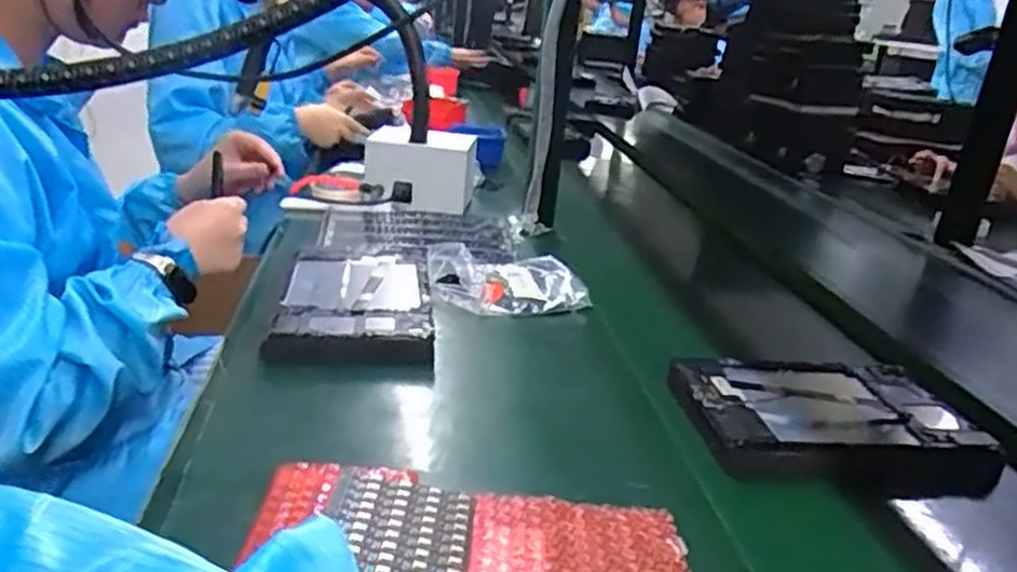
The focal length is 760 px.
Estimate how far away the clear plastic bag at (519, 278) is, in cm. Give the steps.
Endpoints: (426, 273), (590, 295)
Actual size ~ 19.0 cm
Size in the image = sqrt((590 - 426)**2 + (295 - 273)**2) = 165 px
Distance = focal length * actual size / size in the image = 760 * 19.0 / 165 = 87.5 cm
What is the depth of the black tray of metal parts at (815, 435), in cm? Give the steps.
Endpoints: (691, 422), (992, 435)
Actual size ~ 26.3 cm
Size in the image = sqrt((992 - 691)**2 + (435 - 422)**2) = 301 px
Distance = focal length * actual size / size in the image = 760 * 26.3 / 301 = 66.4 cm
